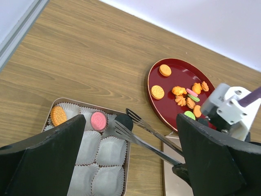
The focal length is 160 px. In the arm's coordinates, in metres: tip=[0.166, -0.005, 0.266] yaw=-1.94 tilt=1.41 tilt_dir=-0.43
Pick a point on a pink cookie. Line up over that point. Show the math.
Pink cookie: at (98, 120)
Where the gripper would land: (93, 157)
Gap right in the picture ≈ 0.002 m
Gap up in the picture ≈ 0.083 m
Picture right, in the arm's axes = (cos(yaw), sin(yaw)) = (cos(-1.94), sin(-1.94)) = (-0.361, -0.933)
Picture up, in the arm's axes = (-sin(yaw), cos(yaw)) = (0.933, -0.361)
Move = gap right · picture right + gap up · picture up = 0.002 · (-0.361, -0.933) + 0.083 · (0.933, -0.361) = (0.077, -0.032) m
New position = tip + move = (0.166, -0.005) + (0.077, -0.032) = (0.243, -0.037) m
Distance to move = √(0.077² + (-0.032)²) = 0.083 m
Lined up to begin with (within 0.02 m)? 0.083 ≥ 0.02, so no
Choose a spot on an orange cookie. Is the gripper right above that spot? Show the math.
Orange cookie: at (58, 115)
Where the gripper would land: (93, 157)
Gap right in the picture ≈ -0.086 m
Gap up in the picture ≈ 0.083 m
Picture right, in the arm's axes = (cos(yaw), sin(yaw)) = (cos(-1.94), sin(-1.94)) = (-0.361, -0.933)
Picture up, in the arm's axes = (-sin(yaw), cos(yaw)) = (0.933, -0.361)
Move = gap right · picture right + gap up · picture up = -0.086 · (-0.361, -0.933) + 0.083 · (0.933, -0.361) = (0.108, 0.050) m
New position = tip + move = (0.166, -0.005) + (0.108, 0.050) = (0.274, 0.045) m
Distance to move = √(0.108² + 0.050²) = 0.119 m
Lined up (within 0.02 m)? 0.119 ≥ 0.02, so no
